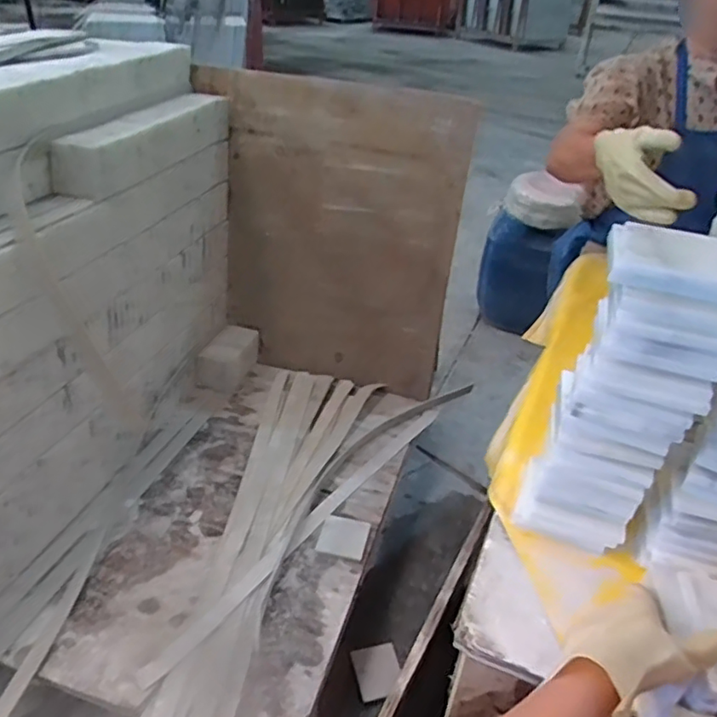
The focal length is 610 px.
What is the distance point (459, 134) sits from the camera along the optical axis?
1.381m

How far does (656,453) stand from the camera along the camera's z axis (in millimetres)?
596

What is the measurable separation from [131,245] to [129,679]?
2.732ft

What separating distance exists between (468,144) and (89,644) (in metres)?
1.285

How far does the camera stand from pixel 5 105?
1078 millimetres

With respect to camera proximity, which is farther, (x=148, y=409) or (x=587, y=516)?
(x=148, y=409)

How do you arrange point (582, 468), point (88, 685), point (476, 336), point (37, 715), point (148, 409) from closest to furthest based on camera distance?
point (582, 468) → point (88, 685) → point (37, 715) → point (148, 409) → point (476, 336)

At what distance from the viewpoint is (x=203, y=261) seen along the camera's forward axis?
159.5 centimetres

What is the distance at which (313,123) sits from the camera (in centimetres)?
146.0

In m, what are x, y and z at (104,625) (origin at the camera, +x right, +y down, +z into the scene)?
(-0.480, 0.504, 1.151)

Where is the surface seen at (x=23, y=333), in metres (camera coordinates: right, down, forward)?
(-0.595, -0.045, 1.081)

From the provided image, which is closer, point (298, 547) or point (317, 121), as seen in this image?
point (298, 547)

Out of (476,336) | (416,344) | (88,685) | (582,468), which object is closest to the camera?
(582,468)

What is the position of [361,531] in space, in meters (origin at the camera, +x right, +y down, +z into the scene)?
(0.007, 0.382, 1.344)

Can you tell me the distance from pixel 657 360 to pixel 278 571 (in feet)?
3.058

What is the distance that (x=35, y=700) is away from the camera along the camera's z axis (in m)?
1.249

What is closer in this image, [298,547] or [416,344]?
[298,547]

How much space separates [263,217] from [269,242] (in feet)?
0.226

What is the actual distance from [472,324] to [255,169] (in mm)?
1190

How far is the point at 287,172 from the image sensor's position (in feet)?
5.058

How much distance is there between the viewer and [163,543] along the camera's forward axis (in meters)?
1.293

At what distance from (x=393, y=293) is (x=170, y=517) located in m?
0.788

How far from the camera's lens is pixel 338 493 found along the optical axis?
56.62 inches
